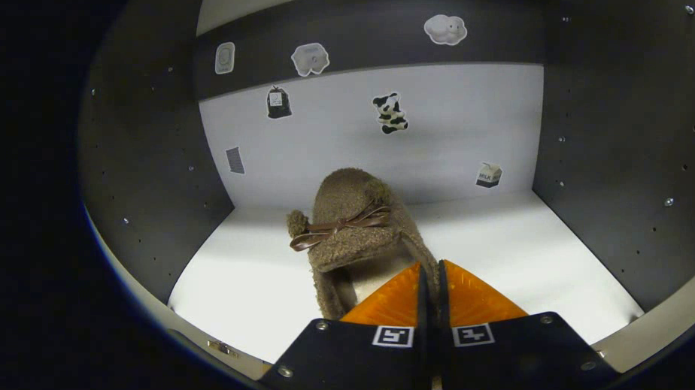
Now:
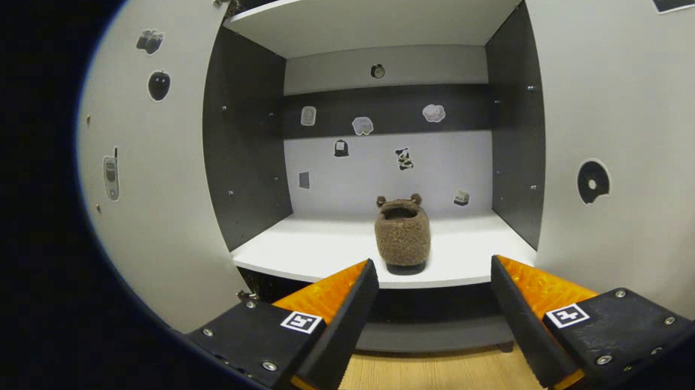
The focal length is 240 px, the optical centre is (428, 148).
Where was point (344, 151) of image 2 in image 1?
[284, 107]
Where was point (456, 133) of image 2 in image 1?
[484, 65]
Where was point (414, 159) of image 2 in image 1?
[409, 113]
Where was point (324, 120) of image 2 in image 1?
[248, 60]
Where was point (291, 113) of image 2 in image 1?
[202, 59]
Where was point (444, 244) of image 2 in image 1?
hidden
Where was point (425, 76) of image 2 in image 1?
out of view
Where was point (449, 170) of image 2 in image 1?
[470, 131]
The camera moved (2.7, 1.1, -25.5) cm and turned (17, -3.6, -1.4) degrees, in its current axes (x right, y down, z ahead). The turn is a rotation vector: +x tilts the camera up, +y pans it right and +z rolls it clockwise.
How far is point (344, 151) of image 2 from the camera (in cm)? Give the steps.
In image 1: (284, 107)
Lens distortion: too large to triangulate
Depth ≈ 54.7 cm
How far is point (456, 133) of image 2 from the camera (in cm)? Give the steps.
In image 1: (484, 65)
Lens distortion: too large to triangulate
Depth ≈ 55.7 cm
